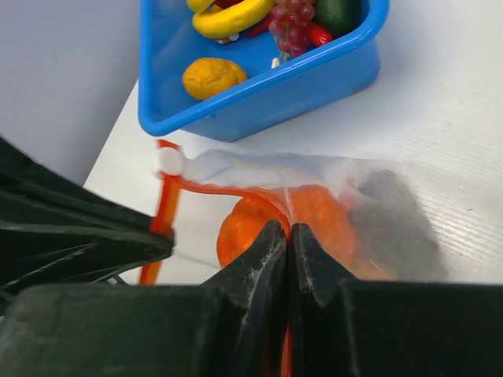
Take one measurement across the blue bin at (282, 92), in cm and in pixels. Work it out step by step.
Real size ~ 29.9 cm
Edges: (140, 71), (378, 71)
Size in the image = 378 - 140 = 238 px
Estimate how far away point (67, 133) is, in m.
0.628
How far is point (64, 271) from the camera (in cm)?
17.3
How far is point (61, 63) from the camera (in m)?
0.577
